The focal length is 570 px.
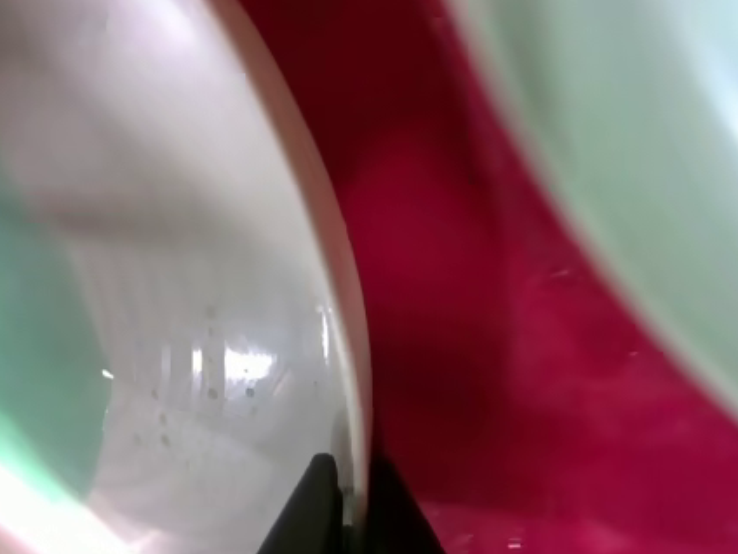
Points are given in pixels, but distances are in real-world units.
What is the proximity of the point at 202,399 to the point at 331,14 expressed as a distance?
0.222 ft

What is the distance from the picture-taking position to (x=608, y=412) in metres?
0.08

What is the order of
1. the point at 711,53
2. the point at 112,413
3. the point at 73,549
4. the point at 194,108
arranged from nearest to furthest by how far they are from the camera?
the point at 711,53 < the point at 194,108 < the point at 112,413 < the point at 73,549

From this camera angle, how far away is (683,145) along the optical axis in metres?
0.07

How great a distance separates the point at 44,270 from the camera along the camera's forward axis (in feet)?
0.34

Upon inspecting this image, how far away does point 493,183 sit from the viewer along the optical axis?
74 millimetres

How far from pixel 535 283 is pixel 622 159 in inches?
0.75

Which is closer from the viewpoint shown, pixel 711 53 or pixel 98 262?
pixel 711 53

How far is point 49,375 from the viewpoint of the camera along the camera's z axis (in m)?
0.12

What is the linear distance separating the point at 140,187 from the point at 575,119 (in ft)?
0.21

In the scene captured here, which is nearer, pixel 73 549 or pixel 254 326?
pixel 254 326

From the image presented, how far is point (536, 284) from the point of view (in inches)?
3.03

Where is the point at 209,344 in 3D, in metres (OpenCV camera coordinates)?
(-0.027, 0.011, 0.096)

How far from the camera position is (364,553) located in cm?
7.1

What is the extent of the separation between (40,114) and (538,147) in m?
0.08

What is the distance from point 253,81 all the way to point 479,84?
1.22 inches

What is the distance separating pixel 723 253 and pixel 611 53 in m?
0.03

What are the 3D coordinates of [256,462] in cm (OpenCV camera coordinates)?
(-2.0, 3.3, 10.1)

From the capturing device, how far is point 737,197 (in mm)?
65

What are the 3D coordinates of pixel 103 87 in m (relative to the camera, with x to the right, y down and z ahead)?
(-0.041, -0.029, 0.086)

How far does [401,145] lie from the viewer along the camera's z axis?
0.08 meters

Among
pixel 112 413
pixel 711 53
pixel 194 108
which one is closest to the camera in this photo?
pixel 711 53
